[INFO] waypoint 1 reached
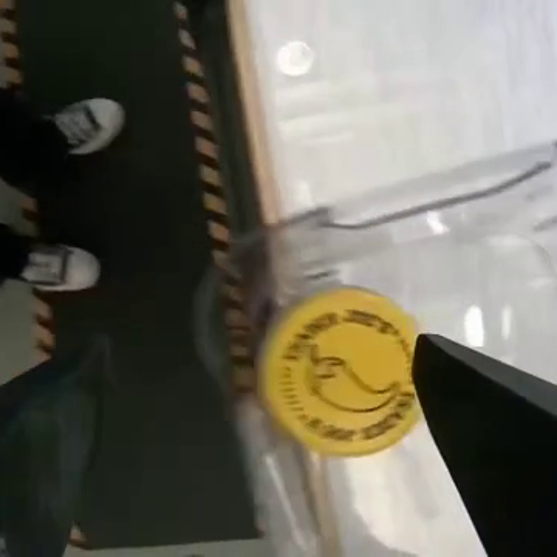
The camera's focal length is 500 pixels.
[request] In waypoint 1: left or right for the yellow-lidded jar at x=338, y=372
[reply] right
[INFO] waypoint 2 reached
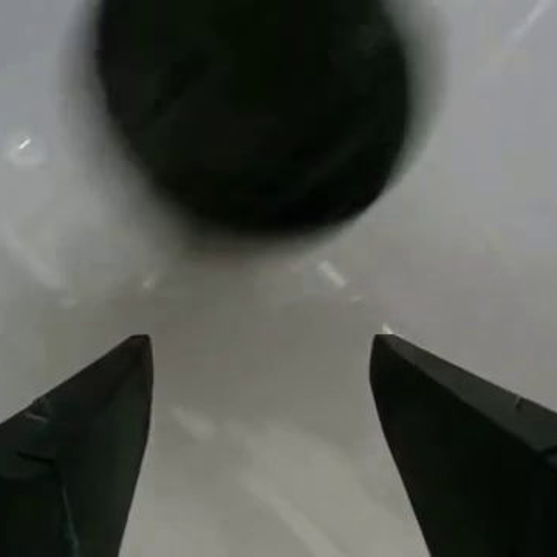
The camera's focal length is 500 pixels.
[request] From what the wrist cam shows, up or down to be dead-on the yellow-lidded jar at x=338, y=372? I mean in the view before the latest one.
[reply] down
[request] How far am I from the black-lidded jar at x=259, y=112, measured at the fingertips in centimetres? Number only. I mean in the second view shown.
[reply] 9.0
